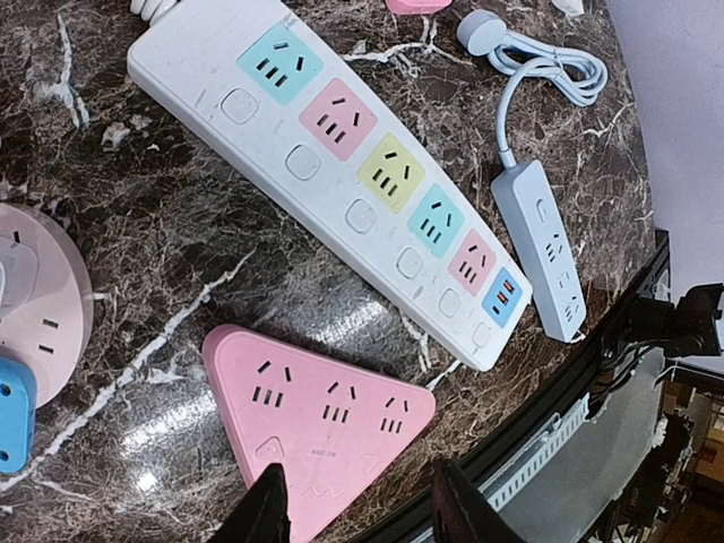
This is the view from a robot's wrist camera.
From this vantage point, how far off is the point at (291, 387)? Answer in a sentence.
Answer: It's 192 millimetres away.
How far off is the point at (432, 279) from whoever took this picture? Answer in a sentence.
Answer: The point at (432, 279) sits about 230 millimetres away.
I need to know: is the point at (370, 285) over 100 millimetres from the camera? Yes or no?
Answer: yes
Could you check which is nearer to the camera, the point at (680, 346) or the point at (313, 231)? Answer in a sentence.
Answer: The point at (313, 231) is nearer.
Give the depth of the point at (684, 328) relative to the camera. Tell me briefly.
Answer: Depth: 340 millimetres.
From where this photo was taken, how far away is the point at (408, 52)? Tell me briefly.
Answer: Roughly 237 millimetres from the viewpoint.
